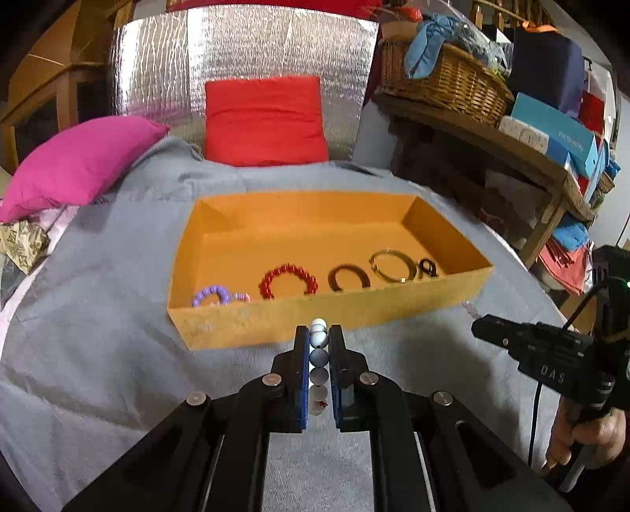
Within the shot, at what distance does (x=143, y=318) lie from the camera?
0.218 meters

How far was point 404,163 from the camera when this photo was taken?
3.384 ft

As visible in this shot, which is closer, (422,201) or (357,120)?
(422,201)

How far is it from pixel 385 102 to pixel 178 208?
0.823m

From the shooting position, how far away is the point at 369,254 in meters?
0.338

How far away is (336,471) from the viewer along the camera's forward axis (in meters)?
0.140

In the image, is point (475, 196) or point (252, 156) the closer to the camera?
point (252, 156)

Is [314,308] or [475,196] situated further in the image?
[475,196]

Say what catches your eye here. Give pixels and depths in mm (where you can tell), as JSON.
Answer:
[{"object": "grey cloth", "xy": [99, 355]}, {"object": "orange box", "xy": [285, 320], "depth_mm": 200}, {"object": "white bead bracelet", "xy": [319, 355]}]

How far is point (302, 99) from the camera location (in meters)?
0.680

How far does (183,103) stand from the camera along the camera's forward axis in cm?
62.0

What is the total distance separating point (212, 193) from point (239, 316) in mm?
343

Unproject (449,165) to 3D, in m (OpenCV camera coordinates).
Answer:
(0.581, -0.453, 0.854)

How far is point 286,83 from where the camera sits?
0.656 meters

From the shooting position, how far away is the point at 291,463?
14.3 centimetres

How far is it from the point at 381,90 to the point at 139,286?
89.8 centimetres

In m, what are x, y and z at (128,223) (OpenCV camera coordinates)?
(-0.337, -0.085, 0.335)

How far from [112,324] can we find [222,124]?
667 mm
